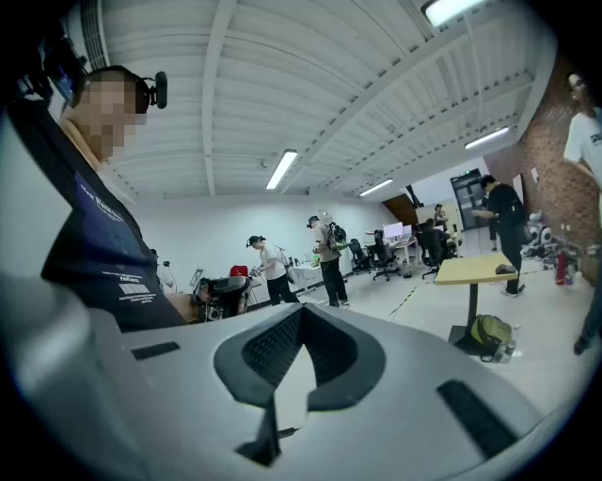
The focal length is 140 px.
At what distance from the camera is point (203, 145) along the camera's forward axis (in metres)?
1.468

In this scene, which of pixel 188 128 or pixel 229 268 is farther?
pixel 229 268

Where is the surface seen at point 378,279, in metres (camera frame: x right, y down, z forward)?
(1.898, 1.082, 3.243)

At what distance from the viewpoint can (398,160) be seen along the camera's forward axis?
3.208 m

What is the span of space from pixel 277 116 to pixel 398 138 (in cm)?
245.9

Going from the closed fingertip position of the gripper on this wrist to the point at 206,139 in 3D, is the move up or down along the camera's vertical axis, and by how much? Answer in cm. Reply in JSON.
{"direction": "up", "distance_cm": 131.6}

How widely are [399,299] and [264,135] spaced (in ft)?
11.334

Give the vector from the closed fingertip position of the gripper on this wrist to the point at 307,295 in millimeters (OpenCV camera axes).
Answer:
(109, 1410, 3255)

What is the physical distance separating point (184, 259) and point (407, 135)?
5236mm

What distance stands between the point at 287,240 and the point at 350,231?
234.6 centimetres

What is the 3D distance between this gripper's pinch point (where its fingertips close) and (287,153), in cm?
213.2

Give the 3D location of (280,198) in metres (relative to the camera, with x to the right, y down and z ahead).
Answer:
(-0.611, -1.044, 3.809)

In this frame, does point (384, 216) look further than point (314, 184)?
Yes

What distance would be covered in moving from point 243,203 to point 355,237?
12.242 feet

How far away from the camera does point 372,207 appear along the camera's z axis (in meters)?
5.889

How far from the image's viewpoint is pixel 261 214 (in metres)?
3.473

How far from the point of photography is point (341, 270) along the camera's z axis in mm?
4208

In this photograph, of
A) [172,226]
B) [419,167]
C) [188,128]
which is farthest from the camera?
[419,167]

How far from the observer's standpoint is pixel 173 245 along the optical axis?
2380 millimetres

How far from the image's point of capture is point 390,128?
1987 millimetres

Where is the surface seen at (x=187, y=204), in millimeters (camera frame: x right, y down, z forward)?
(-2618, -733, 2666)

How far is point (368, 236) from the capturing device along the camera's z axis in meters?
3.479

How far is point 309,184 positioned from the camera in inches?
161.79

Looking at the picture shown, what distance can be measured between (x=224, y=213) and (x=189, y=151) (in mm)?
1575

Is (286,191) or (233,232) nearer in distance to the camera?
(233,232)

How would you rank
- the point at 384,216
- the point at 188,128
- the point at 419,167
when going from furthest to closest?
the point at 384,216, the point at 419,167, the point at 188,128

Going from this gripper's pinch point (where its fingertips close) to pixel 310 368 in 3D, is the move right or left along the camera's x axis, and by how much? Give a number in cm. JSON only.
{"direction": "right", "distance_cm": 9.1}
